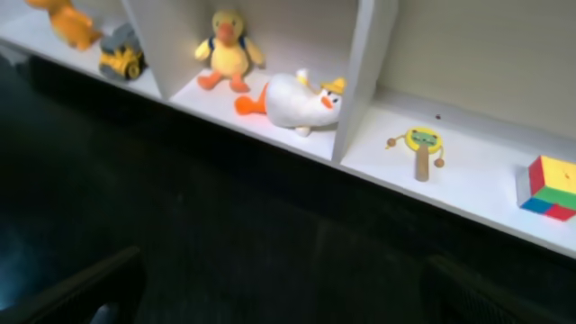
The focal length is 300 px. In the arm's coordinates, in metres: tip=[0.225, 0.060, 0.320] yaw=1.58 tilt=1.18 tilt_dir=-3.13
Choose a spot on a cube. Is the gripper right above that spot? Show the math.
Cube: at (547, 186)
Going straight down, the gripper lands: below the picture
Gap right in the picture ≈ 0.296 m
Gap up in the picture ≈ 0.160 m
Picture right, in the arm's axes = (cos(yaw), sin(yaw)) = (cos(1.58), sin(1.58)) = (-0.009, 1.000)
Picture up, in the arm's axes = (-sin(yaw), cos(yaw)) = (-1.000, -0.009)
Move = gap right × picture right + gap up × picture up = 0.296 × (-0.009, 1.000) + 0.160 × (-1.000, -0.009) = (-0.163, 0.295) m
Goal = tip + move = (0.225, 0.060) + (-0.163, 0.295) = (0.062, 0.355) m
Distance to move = √((-0.163)² + 0.295²) = 0.337 m
Lined up (within 0.02 m)? 0.337 ≥ 0.02, so no
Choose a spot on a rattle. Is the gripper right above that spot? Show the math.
Rattle: at (418, 148)
Going straight down, the gripper lands: below the picture
Gap right in the picture ≈ 0.186 m
Gap up in the picture ≈ 0.251 m
Picture right, in the arm's axes = (cos(yaw), sin(yaw)) = (cos(1.58), sin(1.58)) = (-0.009, 1.000)
Picture up, in the arm's axes = (-sin(yaw), cos(yaw)) = (-1.000, -0.009)
Move = gap right × picture right + gap up × picture up = 0.186 × (-0.009, 1.000) + 0.251 × (-1.000, -0.009) = (-0.253, 0.184) m
Goal = tip + move = (0.225, 0.060) + (-0.253, 0.184) = (-0.028, 0.244) m
Distance to move = √((-0.253)² + 0.184²) = 0.313 m
Lined up (within 0.02 m)? 0.313 ≥ 0.02, so no
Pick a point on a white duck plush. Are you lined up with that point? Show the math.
White duck plush: at (293, 100)
Going straight down, the gripper lands: below the picture
Gap right in the picture ≈ 0.004 m
Gap up in the picture ≈ 0.289 m
Picture right, in the arm's axes = (cos(yaw), sin(yaw)) = (cos(1.58), sin(1.58)) = (-0.009, 1.000)
Picture up, in the arm's axes = (-sin(yaw), cos(yaw)) = (-1.000, -0.009)
Move = gap right × picture right + gap up × picture up = 0.004 × (-0.009, 1.000) + 0.289 × (-1.000, -0.009) = (-0.289, 0.001) m
Goal = tip + move = (0.225, 0.060) + (-0.289, 0.001) = (-0.064, 0.061) m
Distance to move = √((-0.289)² + 0.001²) = 0.289 m
Lined up (within 0.02 m)? 0.289 ≥ 0.02, so no
